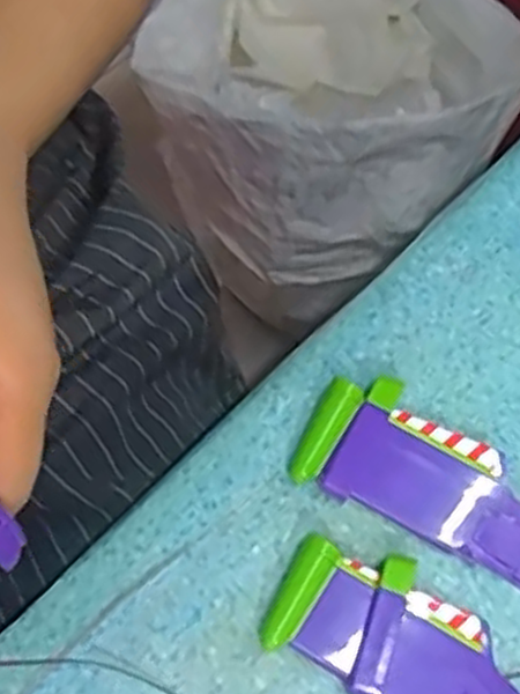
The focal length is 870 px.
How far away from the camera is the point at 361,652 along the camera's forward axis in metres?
0.266

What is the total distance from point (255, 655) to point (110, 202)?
22.5 cm

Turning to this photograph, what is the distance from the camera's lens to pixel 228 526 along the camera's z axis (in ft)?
0.949

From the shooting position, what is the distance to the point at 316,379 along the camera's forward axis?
0.309 meters

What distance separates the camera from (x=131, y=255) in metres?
0.397

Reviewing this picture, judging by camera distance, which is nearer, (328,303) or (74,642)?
(74,642)

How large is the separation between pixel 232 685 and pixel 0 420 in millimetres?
110

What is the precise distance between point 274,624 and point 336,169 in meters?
0.517

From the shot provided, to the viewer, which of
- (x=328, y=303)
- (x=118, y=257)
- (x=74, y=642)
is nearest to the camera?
(x=74, y=642)

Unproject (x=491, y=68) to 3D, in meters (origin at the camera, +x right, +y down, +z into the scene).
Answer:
(0.208, -0.250, 0.781)

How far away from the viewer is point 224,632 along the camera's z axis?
27.7 centimetres

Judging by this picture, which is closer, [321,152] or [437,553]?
[437,553]

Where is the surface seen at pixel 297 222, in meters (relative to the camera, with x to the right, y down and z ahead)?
(0.034, -0.111, 0.774)

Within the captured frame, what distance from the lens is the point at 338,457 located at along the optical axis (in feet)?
0.959

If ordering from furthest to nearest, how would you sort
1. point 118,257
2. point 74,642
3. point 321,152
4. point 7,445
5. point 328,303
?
point 328,303 → point 321,152 → point 118,257 → point 74,642 → point 7,445

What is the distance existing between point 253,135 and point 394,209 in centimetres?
14.9

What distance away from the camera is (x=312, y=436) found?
297mm

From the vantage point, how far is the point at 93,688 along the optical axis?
27.0 centimetres

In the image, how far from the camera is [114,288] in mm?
393

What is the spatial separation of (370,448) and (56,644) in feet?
0.391

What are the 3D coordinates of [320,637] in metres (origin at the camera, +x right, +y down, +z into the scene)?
(0.019, 0.090, 0.269)

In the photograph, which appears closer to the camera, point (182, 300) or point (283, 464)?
point (283, 464)

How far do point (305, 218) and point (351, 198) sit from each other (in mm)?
44
